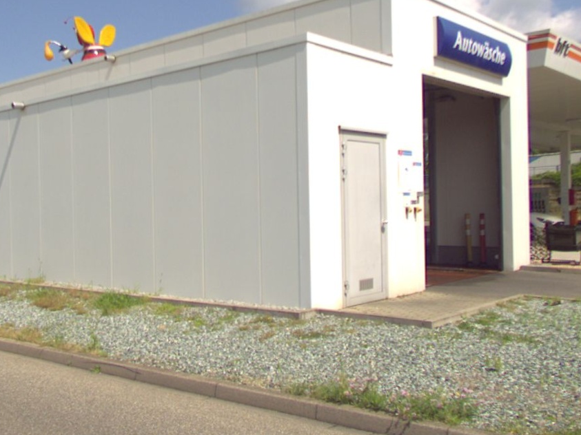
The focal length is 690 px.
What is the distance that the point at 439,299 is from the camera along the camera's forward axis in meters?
10.3

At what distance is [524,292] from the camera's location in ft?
36.3

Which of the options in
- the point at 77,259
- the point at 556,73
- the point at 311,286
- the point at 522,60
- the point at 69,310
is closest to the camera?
the point at 311,286

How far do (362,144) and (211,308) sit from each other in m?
2.86

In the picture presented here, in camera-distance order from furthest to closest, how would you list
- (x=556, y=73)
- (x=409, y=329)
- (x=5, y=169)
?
(x=556, y=73), (x=5, y=169), (x=409, y=329)

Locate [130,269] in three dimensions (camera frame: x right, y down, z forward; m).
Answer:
(-2.44, 0.78, 10.26)

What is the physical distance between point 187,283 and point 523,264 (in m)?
7.22

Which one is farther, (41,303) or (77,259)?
(77,259)

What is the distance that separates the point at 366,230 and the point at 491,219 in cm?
625

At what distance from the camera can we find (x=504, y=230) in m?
13.8

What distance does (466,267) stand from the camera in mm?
14887

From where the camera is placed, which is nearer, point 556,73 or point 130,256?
point 130,256

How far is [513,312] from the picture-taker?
339 inches

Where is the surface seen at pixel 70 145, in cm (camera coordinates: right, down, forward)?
(-367, -118, 1108)

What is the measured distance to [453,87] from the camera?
1204cm

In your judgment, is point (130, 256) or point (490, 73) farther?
point (490, 73)

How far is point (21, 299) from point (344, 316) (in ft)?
18.4

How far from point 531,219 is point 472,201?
1.21m

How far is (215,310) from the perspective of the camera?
868 centimetres

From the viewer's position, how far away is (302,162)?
27.4ft

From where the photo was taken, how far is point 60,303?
31.5ft

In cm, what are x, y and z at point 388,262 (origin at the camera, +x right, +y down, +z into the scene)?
(130, 60, 976)

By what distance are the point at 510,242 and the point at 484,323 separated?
620 centimetres
